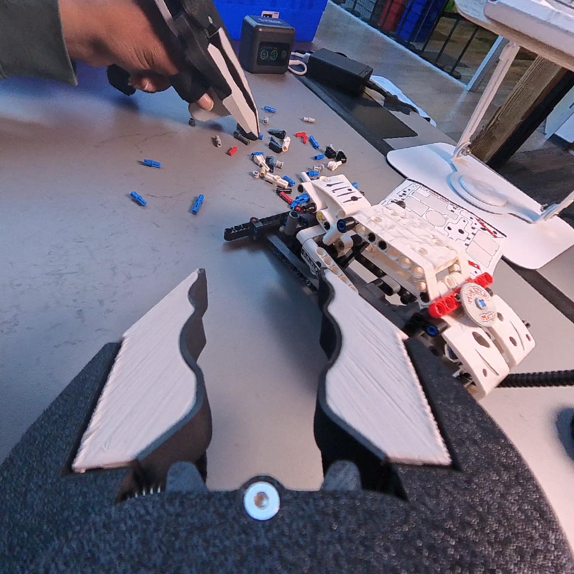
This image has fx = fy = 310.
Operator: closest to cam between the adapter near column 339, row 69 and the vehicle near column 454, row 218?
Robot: The vehicle.
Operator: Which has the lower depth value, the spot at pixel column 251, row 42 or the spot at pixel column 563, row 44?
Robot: The spot at pixel column 563, row 44.
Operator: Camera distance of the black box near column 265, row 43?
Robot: 47.9 cm.
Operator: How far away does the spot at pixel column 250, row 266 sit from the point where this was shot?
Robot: 24.9 cm.
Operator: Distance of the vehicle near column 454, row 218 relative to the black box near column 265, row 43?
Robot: 37.8 cm.
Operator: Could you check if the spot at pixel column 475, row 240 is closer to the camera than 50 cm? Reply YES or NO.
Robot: YES.
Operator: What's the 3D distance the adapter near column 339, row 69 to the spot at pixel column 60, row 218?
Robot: 51.0 cm.
